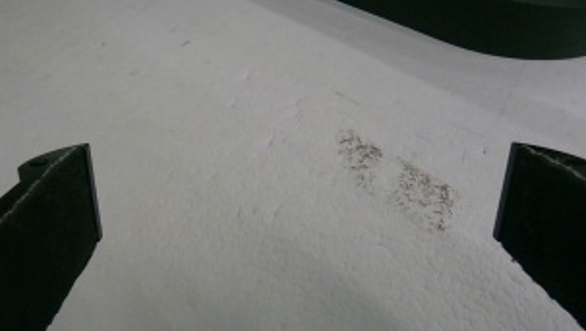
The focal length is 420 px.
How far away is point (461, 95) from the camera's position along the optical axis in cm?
20.0

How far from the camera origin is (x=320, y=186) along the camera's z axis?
16.4cm

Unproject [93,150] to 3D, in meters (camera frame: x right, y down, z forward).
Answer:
(-0.083, -0.006, 0.167)

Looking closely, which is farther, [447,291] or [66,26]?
[66,26]

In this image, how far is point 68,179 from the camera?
0.08m

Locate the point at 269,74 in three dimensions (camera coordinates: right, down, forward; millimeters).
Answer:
(-12, -44, 202)

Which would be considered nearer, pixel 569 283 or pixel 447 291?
pixel 569 283

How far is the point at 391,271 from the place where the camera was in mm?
145

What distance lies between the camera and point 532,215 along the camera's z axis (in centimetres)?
9.0

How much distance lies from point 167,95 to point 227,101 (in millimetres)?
28

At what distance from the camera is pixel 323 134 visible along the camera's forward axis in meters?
0.18

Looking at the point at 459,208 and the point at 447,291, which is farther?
the point at 459,208

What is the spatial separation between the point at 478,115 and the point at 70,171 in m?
0.17

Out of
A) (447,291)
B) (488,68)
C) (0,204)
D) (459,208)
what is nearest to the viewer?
(0,204)

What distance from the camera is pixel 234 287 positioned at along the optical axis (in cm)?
13.8

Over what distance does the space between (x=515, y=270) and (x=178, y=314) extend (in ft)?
0.36

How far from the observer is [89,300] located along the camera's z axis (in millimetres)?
131

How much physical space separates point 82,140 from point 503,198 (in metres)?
0.15

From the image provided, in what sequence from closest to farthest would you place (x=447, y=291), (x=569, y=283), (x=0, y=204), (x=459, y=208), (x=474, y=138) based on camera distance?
(x=0, y=204) < (x=569, y=283) < (x=447, y=291) < (x=459, y=208) < (x=474, y=138)

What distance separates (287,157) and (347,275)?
0.05 meters

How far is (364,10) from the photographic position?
0.784 ft

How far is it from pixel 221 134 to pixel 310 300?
3.05 inches

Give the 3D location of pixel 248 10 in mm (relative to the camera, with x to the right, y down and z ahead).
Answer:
(-26, -88, 234)
